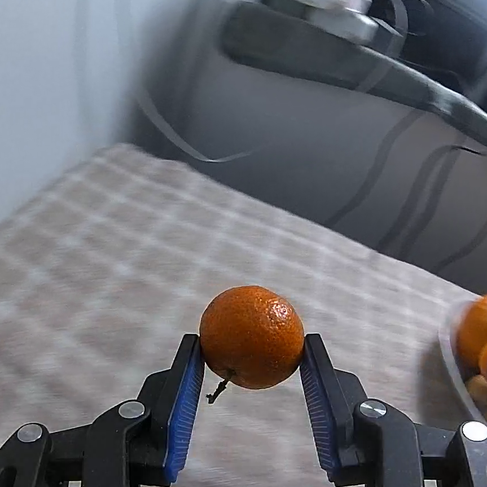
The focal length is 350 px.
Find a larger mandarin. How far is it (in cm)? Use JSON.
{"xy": [252, 343], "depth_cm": 10.1}
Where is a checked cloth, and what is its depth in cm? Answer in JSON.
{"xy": [45, 286], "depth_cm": 20.3}
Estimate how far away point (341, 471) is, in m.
0.064
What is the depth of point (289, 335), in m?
0.106
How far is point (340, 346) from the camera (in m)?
0.252
